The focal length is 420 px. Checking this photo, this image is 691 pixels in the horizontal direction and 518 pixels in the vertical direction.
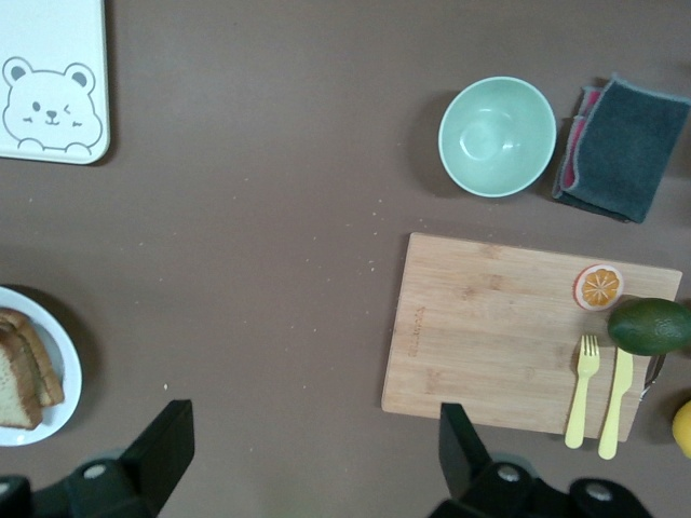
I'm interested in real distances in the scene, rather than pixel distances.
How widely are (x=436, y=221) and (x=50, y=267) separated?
491 mm

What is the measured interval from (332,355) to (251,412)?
5.57 inches

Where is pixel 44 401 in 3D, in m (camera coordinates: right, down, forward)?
(-0.389, 0.181, 0.530)

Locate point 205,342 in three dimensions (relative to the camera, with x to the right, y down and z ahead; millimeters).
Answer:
(-187, 107, 546)

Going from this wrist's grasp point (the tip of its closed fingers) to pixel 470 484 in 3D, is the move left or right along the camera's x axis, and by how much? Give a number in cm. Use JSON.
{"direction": "right", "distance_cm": 4.3}

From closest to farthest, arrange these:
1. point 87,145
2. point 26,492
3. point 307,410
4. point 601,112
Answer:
point 26,492, point 601,112, point 87,145, point 307,410

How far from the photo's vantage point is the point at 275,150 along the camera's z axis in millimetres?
488

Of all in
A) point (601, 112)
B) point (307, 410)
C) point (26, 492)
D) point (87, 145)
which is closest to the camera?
point (26, 492)

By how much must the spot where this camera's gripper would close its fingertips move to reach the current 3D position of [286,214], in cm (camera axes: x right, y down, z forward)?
(-6.3, -11.6, 34.1)

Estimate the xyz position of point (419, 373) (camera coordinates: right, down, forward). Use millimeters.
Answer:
(91, 144, 533)

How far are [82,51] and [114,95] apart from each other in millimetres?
55

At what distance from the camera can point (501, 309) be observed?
509 mm

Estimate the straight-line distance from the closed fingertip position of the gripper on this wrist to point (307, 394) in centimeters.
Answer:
41.5

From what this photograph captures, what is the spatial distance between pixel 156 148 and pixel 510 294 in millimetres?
458

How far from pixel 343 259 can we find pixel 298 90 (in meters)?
0.203

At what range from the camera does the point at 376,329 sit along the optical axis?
535mm

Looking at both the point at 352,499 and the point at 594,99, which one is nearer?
the point at 594,99

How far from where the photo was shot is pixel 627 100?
1.479ft

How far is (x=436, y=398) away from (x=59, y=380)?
49.5cm

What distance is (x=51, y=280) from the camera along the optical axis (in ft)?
1.750

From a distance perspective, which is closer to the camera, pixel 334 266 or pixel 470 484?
pixel 470 484

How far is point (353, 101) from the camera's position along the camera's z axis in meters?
0.473

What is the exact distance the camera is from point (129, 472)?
0.112 meters

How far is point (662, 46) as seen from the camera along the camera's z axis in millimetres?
453

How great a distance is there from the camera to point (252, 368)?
21.77 inches

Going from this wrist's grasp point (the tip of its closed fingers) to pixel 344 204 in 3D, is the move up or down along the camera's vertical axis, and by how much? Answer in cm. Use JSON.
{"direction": "up", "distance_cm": 12.7}

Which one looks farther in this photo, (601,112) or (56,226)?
(56,226)
